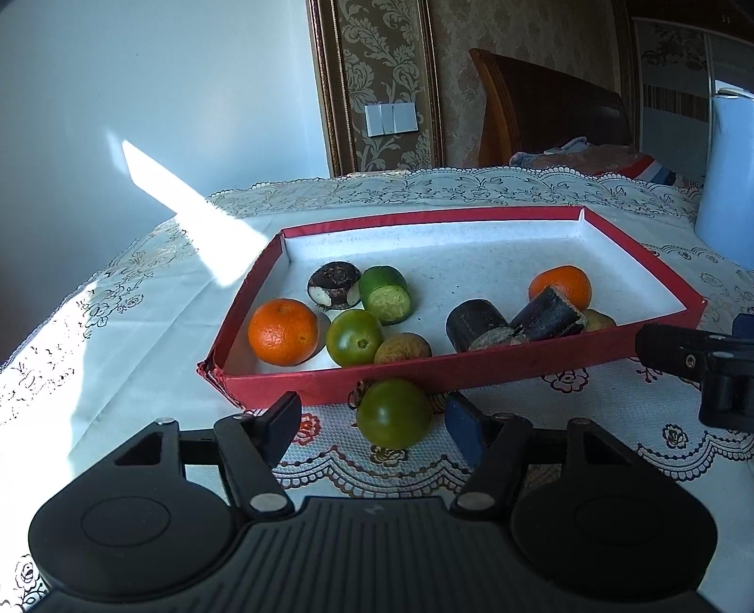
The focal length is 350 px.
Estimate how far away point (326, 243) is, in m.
0.323
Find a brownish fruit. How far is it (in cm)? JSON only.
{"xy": [402, 348], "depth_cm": 17.8}
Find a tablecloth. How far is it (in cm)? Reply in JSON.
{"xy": [140, 320], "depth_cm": 27.7}
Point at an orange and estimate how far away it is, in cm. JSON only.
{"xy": [282, 331], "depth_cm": 19.3}
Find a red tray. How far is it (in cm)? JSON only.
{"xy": [471, 215], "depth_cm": 31.7}
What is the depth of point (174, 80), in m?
0.588
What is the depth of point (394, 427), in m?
0.143
